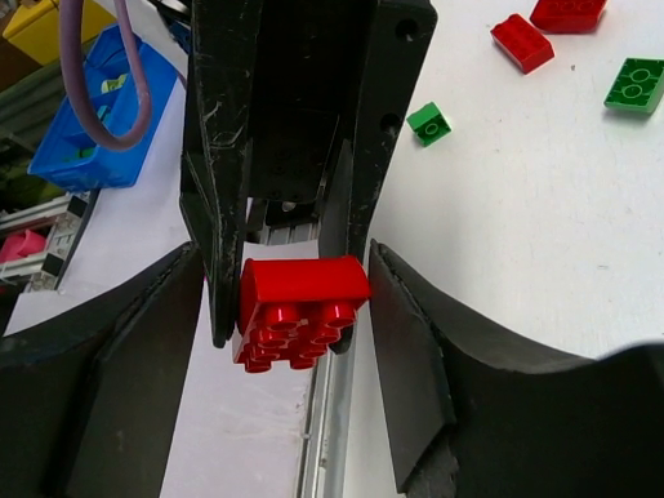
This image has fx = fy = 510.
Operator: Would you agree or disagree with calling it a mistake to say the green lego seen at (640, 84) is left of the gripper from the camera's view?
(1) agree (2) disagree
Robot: (1) agree
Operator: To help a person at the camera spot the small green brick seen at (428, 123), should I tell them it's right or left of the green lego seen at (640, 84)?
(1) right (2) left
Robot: (2) left
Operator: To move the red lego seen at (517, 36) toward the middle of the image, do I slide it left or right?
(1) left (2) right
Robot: (1) left
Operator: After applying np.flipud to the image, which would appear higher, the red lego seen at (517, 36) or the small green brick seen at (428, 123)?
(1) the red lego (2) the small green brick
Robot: (2) the small green brick
